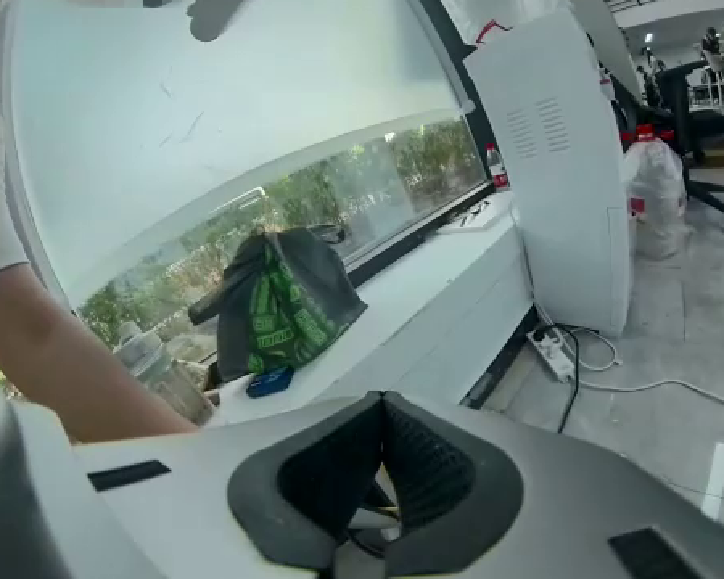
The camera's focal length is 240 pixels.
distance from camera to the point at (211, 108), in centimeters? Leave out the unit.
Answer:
51.4
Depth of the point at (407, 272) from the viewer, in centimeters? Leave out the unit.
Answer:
65.3
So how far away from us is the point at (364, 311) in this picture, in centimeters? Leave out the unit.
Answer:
57.1
